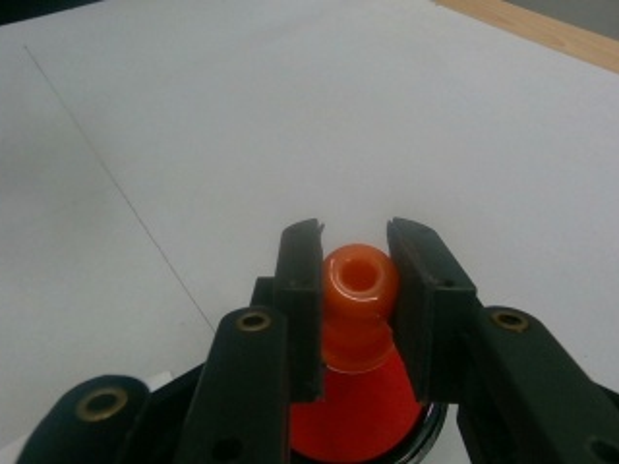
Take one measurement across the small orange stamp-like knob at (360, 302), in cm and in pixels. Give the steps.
Actual size ≈ 2.8 cm
Edges: (360, 244), (360, 372)
Size in pixels = 372 - 244 = 128 px
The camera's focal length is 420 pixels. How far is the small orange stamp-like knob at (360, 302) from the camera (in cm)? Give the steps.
Depth = focal length * actual size / size in pixels = 420 * 2.8 / 128 = 9.2 cm
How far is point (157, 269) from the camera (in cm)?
17.6
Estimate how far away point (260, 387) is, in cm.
5.4
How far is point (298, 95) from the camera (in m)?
0.262
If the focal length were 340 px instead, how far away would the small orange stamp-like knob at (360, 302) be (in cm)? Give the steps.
Depth = focal length * actual size / size in pixels = 340 * 2.8 / 128 = 7.4 cm
